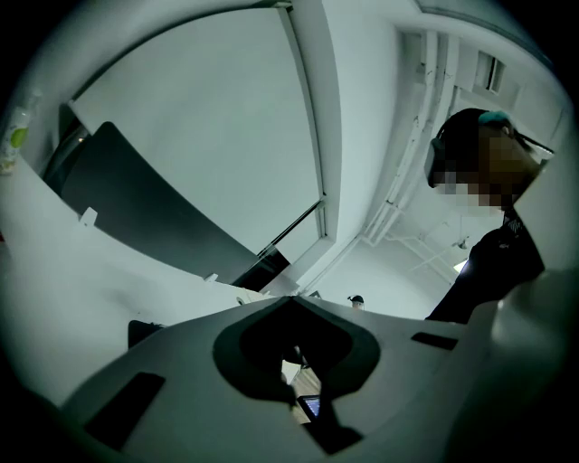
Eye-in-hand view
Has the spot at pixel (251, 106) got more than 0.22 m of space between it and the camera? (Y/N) Y
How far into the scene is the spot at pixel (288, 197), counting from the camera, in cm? 89.1 cm
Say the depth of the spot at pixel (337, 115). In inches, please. 21.4 in
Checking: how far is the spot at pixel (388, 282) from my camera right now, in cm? 248.5 cm
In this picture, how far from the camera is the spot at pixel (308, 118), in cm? 60.5 cm
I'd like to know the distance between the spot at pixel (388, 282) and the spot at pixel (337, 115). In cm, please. 320.3 cm
